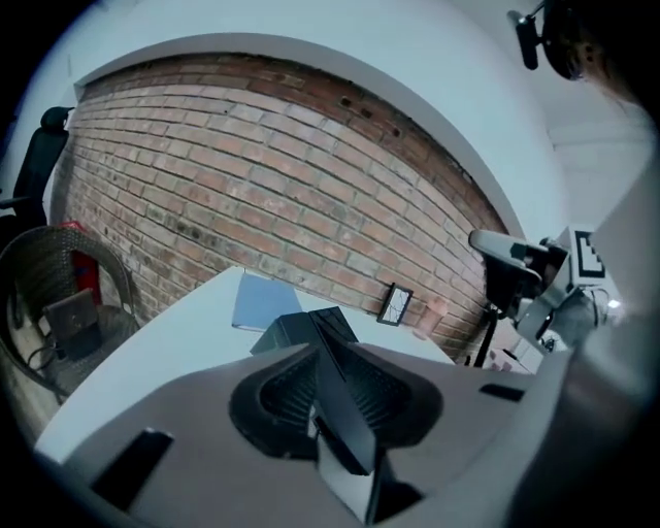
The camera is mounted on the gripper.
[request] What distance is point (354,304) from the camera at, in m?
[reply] 0.532 m from the camera.
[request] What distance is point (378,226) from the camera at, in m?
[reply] 0.479 m from the camera.
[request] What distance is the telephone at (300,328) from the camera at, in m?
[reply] 0.166 m from the camera.
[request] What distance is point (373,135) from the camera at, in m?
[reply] 0.402 m from the camera.
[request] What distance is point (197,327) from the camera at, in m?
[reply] 0.186 m from the camera.
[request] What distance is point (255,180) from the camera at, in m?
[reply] 0.386 m from the camera.
